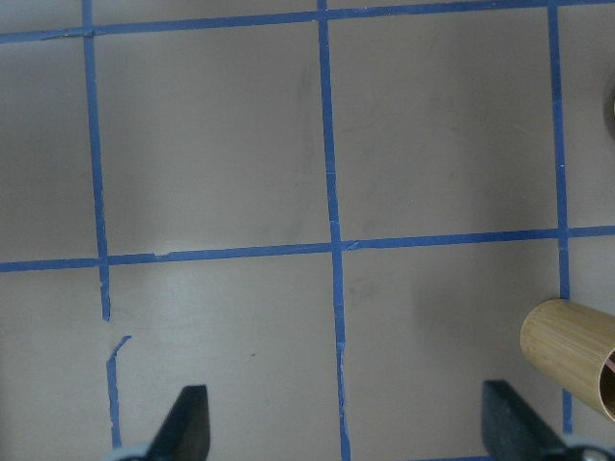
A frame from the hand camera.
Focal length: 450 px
Do you think the spot at pixel (390, 163) or the spot at pixel (486, 397) is closer to the camera?
Closer: the spot at pixel (486, 397)
Give me the depth of the spot at pixel (58, 430).
Around 482 millimetres.
depth of the spot at pixel (97, 417)
It's 481 millimetres away.
Camera distance of the spot at pixel (288, 385)?
That's 476 millimetres.
Work out how far the spot at pixel (377, 241) is from the camera's viewpoint.
Close to 468 millimetres.
